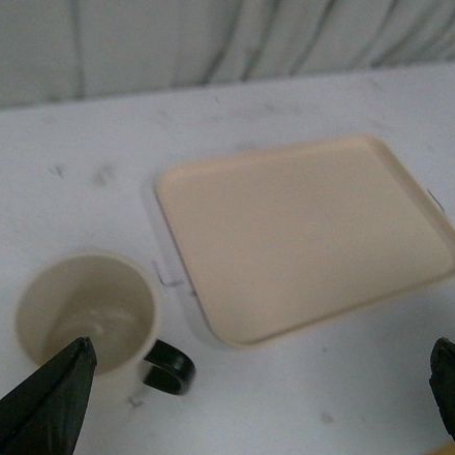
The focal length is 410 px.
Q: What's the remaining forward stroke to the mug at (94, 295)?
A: 18.7 cm.
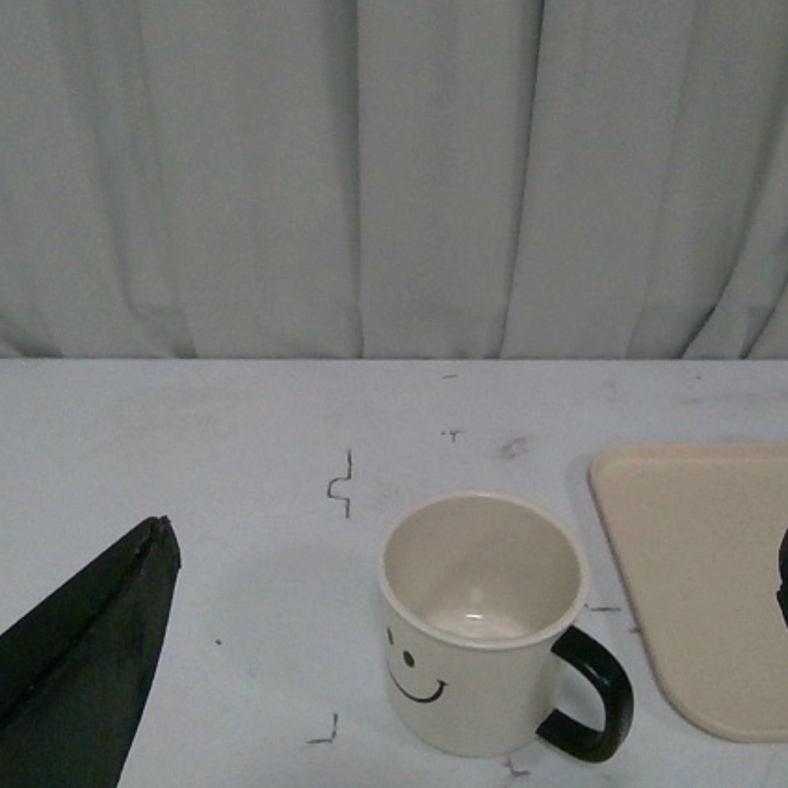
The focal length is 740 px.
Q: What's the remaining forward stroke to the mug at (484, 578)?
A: 21.1 cm.
